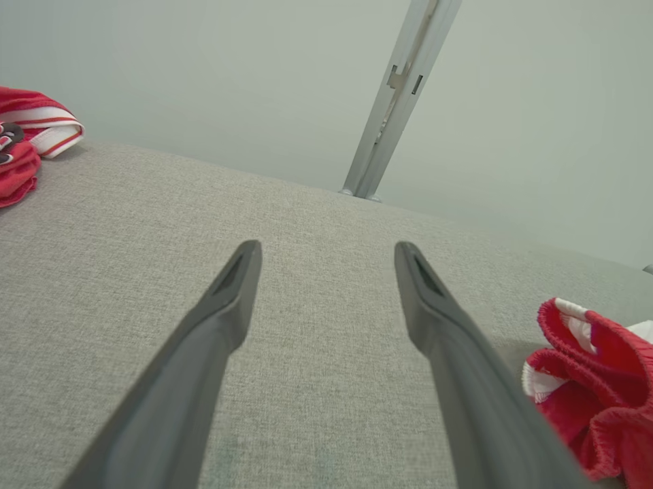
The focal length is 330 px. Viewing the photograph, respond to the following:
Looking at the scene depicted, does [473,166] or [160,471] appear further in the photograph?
[473,166]

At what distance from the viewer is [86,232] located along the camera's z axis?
0.765 feet

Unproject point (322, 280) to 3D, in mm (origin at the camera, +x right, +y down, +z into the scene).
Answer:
(-4, 28, 265)

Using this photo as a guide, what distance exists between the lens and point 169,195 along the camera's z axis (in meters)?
0.30

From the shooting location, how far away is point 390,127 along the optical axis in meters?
0.66

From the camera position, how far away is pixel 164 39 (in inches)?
20.54

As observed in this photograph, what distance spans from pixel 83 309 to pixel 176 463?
0.581 ft

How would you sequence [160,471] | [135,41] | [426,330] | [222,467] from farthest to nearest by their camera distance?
[135,41] > [222,467] > [426,330] > [160,471]

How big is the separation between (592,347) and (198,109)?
2.108 feet

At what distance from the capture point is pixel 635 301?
425mm

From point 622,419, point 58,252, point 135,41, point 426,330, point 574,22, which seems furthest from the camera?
point 574,22

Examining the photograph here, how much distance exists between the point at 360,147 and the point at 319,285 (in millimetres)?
481

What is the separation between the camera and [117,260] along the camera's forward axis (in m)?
0.22

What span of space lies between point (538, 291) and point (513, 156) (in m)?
0.47

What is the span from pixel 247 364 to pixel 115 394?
0.07 meters

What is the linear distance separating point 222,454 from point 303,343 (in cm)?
7.7

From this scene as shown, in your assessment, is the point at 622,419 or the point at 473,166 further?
the point at 473,166

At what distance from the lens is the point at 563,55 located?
59.9 cm

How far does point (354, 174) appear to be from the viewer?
71.2cm

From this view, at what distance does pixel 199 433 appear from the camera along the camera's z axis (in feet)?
0.21

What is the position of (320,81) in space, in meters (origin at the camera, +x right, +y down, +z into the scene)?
(-0.011, -0.296, 0.588)

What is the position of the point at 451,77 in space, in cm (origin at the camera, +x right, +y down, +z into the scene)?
(23.4, -31.2, 60.7)

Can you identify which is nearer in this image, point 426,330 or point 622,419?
point 426,330
